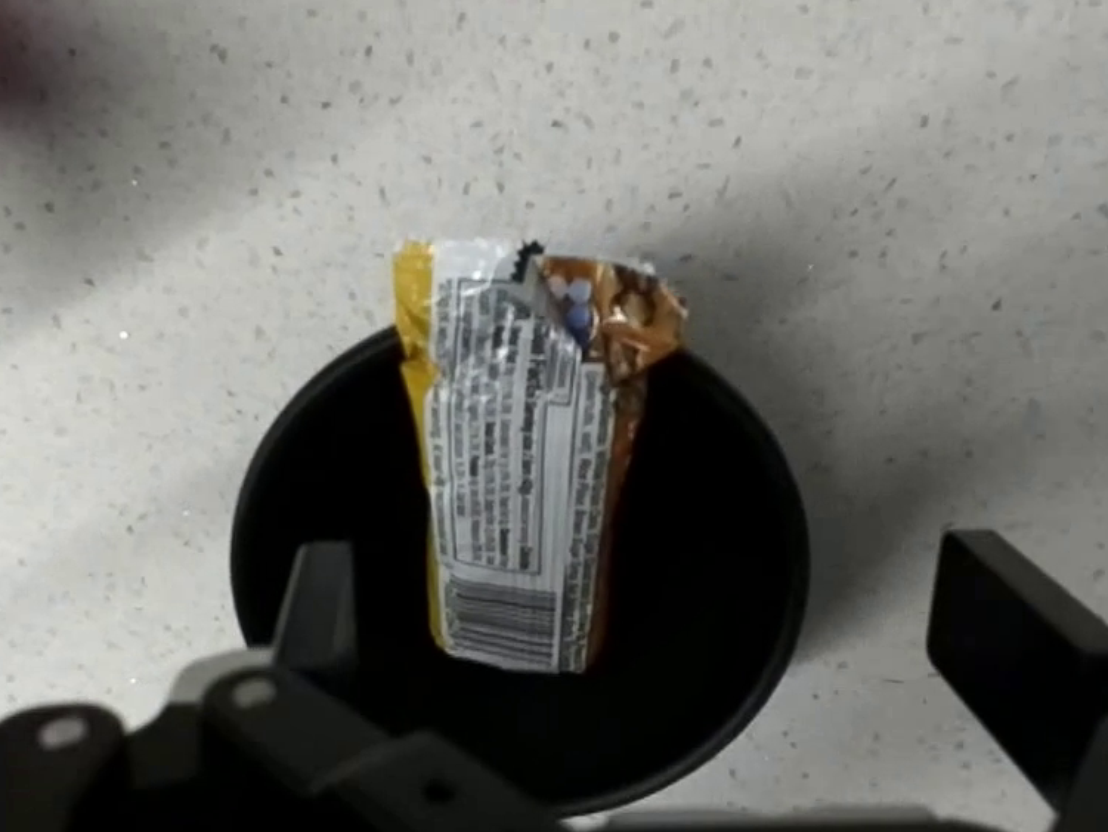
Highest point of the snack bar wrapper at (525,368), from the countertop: 7.7 cm
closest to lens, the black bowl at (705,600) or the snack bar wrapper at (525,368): the snack bar wrapper
